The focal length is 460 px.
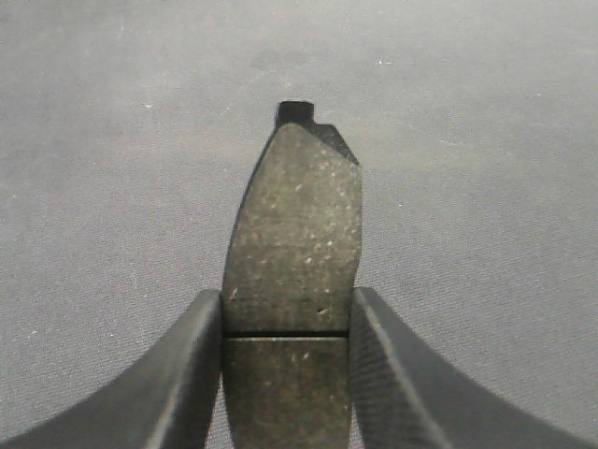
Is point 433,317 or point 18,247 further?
point 18,247

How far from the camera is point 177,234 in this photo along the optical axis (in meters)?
0.393

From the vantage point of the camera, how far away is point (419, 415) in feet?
0.232

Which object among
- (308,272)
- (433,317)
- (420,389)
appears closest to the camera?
(420,389)

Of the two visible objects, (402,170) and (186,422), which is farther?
(402,170)

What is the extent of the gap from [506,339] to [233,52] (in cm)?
43.7

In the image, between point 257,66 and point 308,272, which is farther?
point 257,66

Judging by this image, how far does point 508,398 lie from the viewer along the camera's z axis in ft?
1.008

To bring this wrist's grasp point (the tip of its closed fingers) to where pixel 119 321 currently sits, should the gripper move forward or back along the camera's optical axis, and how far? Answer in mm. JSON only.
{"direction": "forward", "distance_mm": 221}

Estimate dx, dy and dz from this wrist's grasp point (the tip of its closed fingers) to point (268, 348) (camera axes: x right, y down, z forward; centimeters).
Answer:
(-0.5, 0.7, 0.0)

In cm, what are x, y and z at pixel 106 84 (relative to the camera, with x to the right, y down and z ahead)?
(-20.6, -13.8, 53.0)

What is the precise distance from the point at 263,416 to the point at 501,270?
11.97 inches

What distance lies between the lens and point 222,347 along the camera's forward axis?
0.120 meters

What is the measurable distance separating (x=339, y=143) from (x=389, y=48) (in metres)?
0.508

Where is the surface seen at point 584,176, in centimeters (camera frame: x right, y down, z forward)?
(28.1, -2.8, 43.9)

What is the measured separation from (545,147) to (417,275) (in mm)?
215

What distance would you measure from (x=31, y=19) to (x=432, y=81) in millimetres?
534

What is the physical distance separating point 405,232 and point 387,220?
1.9 centimetres

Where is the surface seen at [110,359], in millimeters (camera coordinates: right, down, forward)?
(-123, 107, 323)

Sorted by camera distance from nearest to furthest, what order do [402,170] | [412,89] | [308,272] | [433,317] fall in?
[308,272]
[433,317]
[402,170]
[412,89]

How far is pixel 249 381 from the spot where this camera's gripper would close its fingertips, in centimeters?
1.9

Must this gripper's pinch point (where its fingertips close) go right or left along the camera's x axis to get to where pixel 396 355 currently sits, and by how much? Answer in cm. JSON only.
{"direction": "right", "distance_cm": 2.0}

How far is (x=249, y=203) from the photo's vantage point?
0.119 meters

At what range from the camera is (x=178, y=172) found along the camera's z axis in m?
0.440

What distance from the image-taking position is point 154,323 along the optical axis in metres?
0.341

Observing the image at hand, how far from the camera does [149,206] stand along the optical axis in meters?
0.413

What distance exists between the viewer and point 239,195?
421 millimetres
